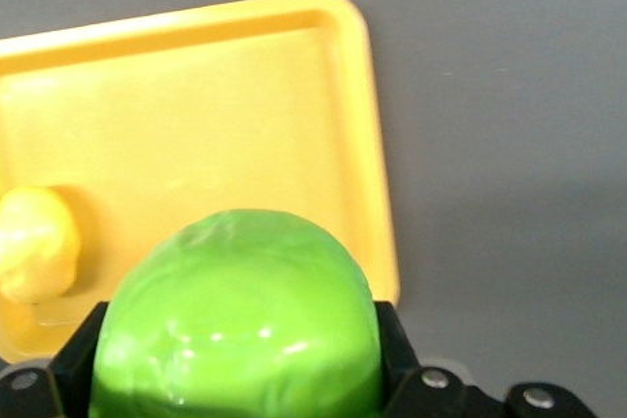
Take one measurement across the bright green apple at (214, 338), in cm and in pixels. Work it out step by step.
Physical span ≈ 6.6 cm
Opposite edges: (99, 338), (379, 338)
Span in pixels = 379 − 99 = 280 px
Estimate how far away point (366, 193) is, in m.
0.396
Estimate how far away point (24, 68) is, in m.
0.410
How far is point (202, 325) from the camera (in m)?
0.111
